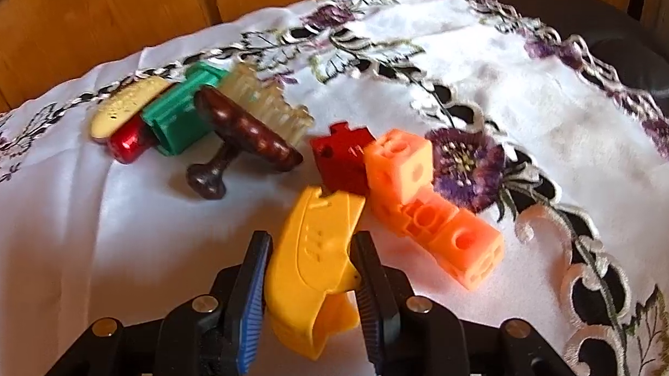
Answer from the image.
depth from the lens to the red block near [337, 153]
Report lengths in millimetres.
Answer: Close to 168 millimetres.
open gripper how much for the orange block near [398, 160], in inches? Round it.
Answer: 1 inch
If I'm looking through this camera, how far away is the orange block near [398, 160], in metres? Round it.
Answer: Looks like 0.12 metres.
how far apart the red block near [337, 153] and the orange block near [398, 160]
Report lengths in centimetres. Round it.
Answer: Approximately 5 centimetres.
